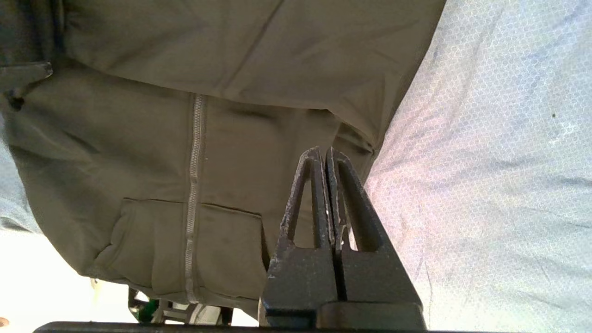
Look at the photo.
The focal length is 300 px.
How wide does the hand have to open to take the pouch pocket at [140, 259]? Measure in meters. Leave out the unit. 0.101
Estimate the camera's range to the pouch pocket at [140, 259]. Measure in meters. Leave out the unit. 0.411
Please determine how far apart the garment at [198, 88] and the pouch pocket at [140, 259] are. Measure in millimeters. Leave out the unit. 252
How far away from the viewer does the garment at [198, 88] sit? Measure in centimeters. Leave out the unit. 33.6
